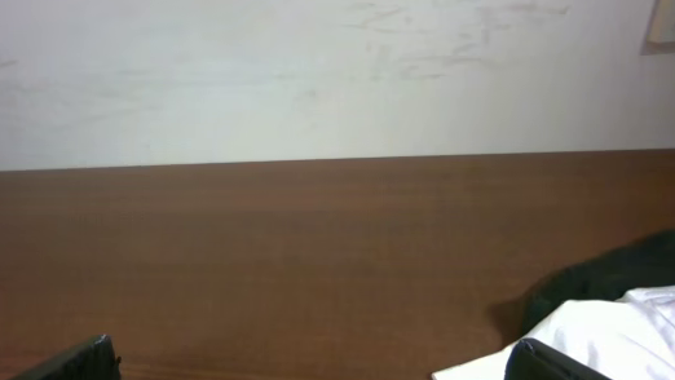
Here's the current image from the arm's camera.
So how far away from us is the white shirt near [658, 328] in this picture? Answer in a sentence.

From the lens, the white shirt near [658, 328] is about 27.0 centimeters away.

Would the surface at [217, 150] be farther from the viewpoint than the surface at [543, 282]? True or false?

True

Is the surface at [662, 237] farther from the camera than the surface at [371, 158], or is it the other way around? Answer in a sentence.

For the surface at [662, 237] versus the surface at [371, 158], the deeper object is the surface at [371, 158].

